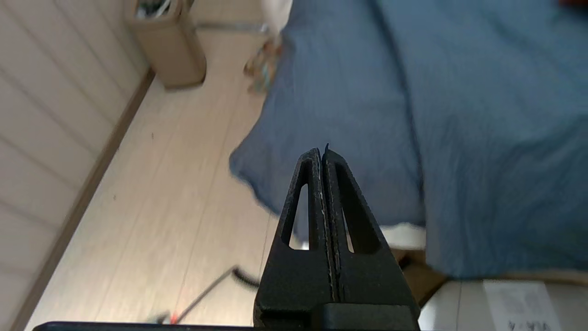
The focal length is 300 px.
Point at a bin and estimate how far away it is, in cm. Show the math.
Location: (164, 33)
Edge pixels: (142, 49), (193, 32)
Apparent span = √((193 − 142)² + (49 − 32)²) = 54 px
True span ≈ 18.9 cm
Depth = focal length × true span ÷ apparent span = 300 × 18.9 ÷ 54 = 105.0 cm
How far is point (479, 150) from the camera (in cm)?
30.4
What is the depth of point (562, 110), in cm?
28.6
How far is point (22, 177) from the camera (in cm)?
81.4
